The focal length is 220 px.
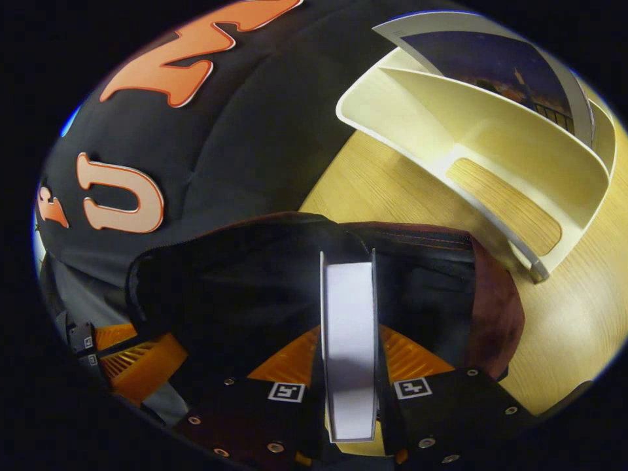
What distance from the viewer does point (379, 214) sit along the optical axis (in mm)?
339

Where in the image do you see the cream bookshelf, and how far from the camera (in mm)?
(508, 163), 154 mm

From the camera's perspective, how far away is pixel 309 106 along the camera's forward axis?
35.3cm

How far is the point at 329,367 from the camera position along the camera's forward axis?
9.7 centimetres

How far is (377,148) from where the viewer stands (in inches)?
15.38

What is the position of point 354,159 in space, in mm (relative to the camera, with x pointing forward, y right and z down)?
(445, 88, -197)

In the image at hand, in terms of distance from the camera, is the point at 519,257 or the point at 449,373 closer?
the point at 449,373

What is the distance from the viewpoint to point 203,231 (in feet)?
1.678

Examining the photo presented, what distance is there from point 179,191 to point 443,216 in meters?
0.510

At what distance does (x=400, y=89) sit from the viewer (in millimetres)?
157

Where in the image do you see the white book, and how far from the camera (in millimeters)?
(348, 327), 111 millimeters

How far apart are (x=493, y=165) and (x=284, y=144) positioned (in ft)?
1.278

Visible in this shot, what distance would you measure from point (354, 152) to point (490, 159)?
324mm

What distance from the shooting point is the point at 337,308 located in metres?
0.119

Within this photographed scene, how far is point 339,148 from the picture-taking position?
48.0 centimetres

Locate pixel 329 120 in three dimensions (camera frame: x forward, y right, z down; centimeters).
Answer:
(39.5, 2.5, -28.8)

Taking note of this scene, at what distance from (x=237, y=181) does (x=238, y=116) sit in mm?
171

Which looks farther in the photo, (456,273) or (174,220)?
(174,220)

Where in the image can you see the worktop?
[581,314]

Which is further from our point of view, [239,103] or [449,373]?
[239,103]
